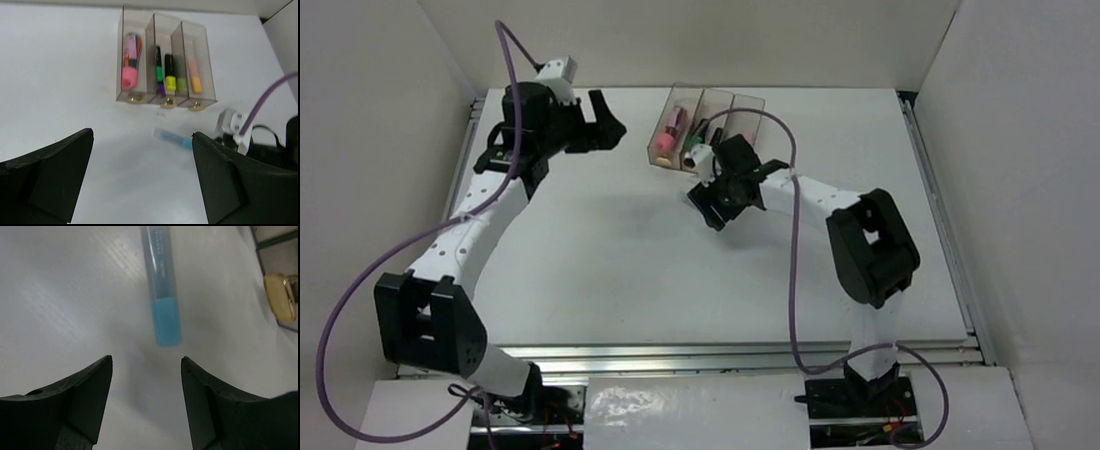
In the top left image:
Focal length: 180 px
Question: Exercise: find the lateral displacement from the fingertips to the containers located at (149, 56). [cm] Number only. Count right as positive.
Answer: 0.5

Question: Please estimate how far the containers located at (149, 56) lies ahead of the gripper tips along its pointing axis. [cm] Number only.
Answer: 32.5

